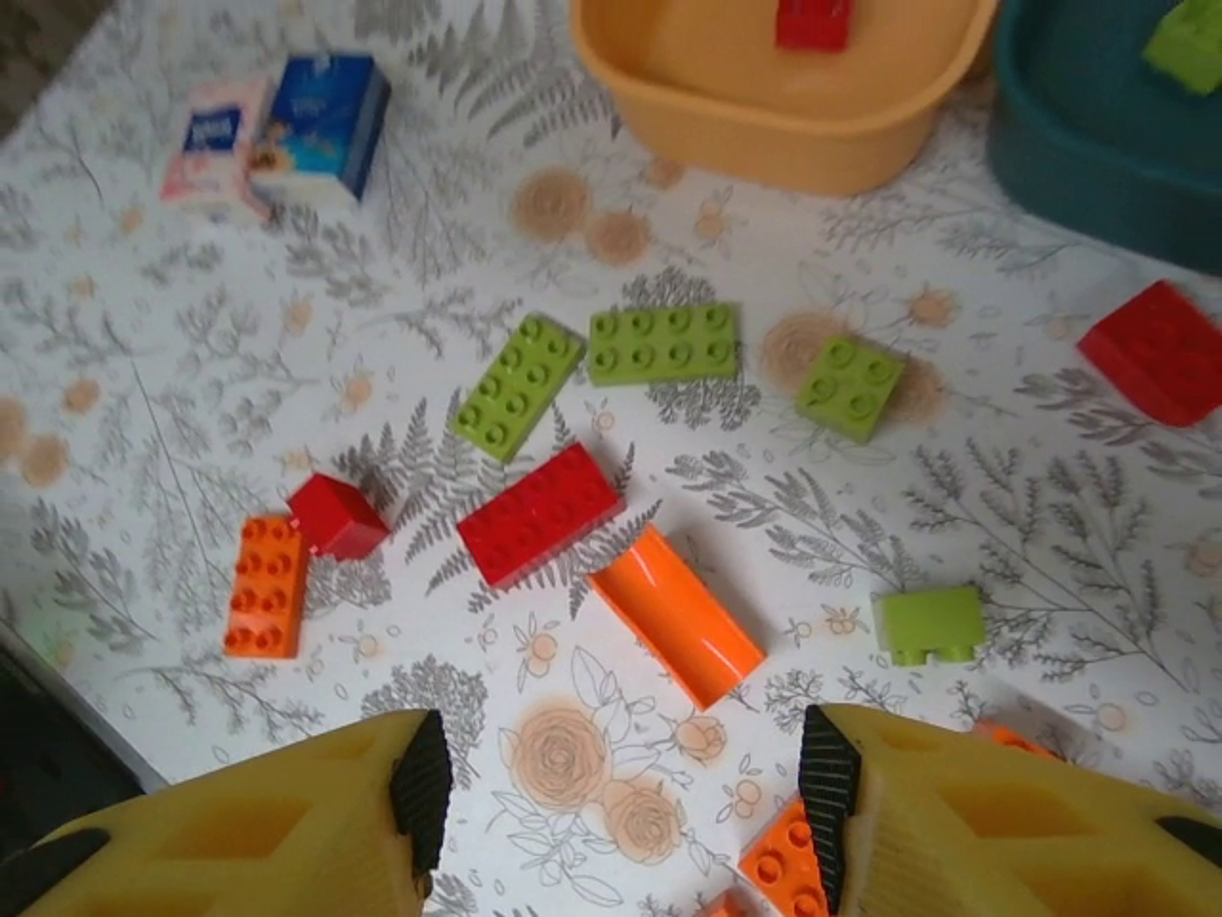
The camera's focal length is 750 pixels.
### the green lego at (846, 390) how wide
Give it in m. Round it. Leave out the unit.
0.03

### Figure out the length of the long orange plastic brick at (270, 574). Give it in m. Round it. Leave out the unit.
0.06

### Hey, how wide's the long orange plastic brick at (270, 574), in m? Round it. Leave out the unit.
0.03

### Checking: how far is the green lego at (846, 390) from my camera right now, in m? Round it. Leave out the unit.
0.29

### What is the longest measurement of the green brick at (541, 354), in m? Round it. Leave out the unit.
0.06

